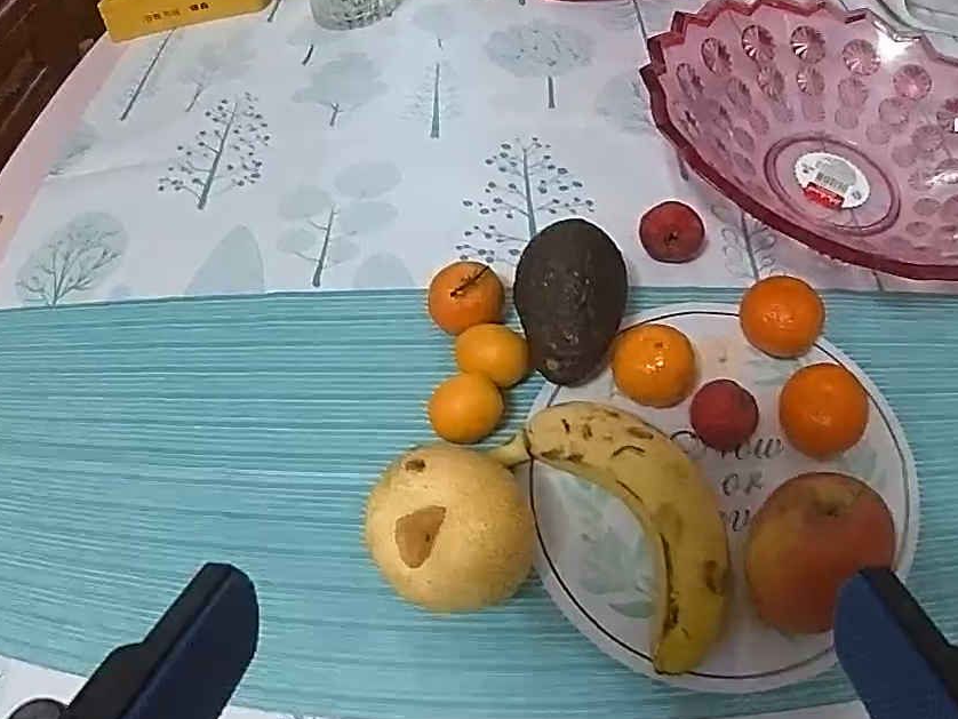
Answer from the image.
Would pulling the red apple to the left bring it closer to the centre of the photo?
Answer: Yes
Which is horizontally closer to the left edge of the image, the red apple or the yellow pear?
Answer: The yellow pear
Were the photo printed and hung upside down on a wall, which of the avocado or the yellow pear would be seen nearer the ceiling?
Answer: The yellow pear
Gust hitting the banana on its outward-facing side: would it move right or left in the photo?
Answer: Left
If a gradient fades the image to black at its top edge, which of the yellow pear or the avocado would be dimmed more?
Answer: The avocado
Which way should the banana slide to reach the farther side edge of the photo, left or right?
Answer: Left
